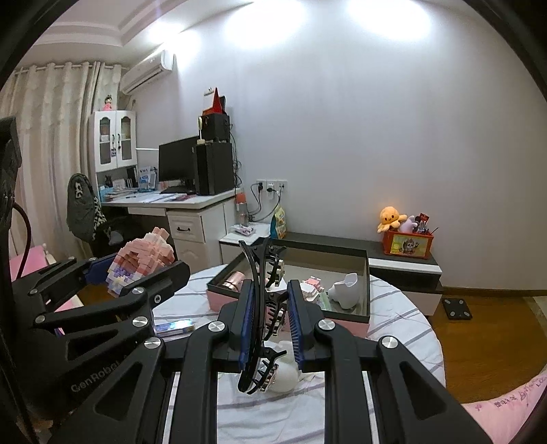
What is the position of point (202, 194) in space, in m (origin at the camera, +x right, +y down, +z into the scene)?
(-0.451, -0.264, 1.356)

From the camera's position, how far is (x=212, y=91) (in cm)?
117.2

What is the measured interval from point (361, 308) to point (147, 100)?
2.571m

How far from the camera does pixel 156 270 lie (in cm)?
11.8

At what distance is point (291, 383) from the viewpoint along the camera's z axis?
0.630 ft

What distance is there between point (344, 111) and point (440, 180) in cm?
79.3

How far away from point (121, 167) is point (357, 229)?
2.410m

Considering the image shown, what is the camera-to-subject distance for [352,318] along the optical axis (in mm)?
258

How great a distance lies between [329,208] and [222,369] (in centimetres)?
142.1

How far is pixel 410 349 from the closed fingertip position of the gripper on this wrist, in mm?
272

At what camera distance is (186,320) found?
31.3 cm

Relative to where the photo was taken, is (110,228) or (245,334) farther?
(110,228)

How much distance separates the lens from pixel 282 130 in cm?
133.3

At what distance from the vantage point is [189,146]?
4.855 ft

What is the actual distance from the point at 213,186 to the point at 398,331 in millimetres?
1291

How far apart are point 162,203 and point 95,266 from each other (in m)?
1.299

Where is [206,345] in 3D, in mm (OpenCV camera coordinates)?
(-21, 37, 61)

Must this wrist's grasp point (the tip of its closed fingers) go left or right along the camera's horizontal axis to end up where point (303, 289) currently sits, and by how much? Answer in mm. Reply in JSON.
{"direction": "right", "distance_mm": 51}

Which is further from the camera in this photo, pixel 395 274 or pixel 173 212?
pixel 173 212

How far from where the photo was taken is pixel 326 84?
1107 mm

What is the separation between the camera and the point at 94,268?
11.5 cm

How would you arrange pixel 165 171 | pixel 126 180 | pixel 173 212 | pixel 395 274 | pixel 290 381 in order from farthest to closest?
1. pixel 126 180
2. pixel 165 171
3. pixel 173 212
4. pixel 395 274
5. pixel 290 381

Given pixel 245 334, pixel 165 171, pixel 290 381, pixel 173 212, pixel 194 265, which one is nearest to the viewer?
pixel 245 334

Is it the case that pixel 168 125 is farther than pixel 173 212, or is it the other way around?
pixel 168 125

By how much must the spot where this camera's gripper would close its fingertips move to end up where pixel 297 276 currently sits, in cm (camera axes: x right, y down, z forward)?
(6.0, 5.6, 32.0)

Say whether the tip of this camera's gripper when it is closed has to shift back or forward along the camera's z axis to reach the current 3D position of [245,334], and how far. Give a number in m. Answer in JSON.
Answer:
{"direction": "back", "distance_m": 0.059}

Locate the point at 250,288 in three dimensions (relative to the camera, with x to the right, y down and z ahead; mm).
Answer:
(-9, 27, 103)
